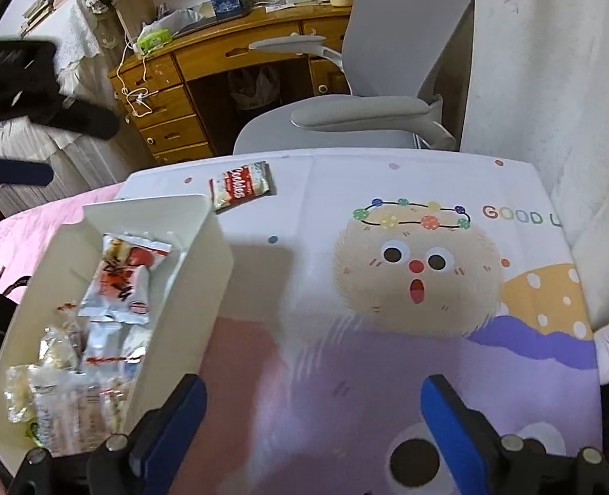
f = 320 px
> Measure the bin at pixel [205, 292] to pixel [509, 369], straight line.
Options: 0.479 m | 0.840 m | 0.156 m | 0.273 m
0.273 m
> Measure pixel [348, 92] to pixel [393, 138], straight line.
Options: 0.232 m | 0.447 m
0.447 m
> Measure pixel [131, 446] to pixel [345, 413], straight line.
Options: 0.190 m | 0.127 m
0.190 m
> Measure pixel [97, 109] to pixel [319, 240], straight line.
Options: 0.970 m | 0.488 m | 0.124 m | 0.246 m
0.246 m
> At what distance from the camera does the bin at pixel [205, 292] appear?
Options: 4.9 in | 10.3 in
10.3 in
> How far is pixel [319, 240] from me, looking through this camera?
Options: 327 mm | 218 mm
327 mm
